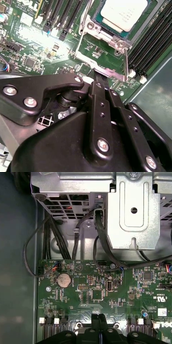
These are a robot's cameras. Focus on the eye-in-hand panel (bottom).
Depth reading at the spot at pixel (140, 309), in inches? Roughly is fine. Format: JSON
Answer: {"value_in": 8}
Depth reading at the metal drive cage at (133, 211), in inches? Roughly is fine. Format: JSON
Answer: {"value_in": 5}
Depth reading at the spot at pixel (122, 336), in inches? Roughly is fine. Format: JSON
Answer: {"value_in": 4}
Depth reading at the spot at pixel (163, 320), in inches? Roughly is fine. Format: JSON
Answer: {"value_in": 8}
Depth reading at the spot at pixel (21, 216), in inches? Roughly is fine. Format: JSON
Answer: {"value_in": 7}
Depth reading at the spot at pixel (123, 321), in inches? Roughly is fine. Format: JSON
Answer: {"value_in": 8}
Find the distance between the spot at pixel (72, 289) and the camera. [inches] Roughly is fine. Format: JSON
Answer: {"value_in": 8}
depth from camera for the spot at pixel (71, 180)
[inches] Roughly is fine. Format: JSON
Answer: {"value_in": 5}
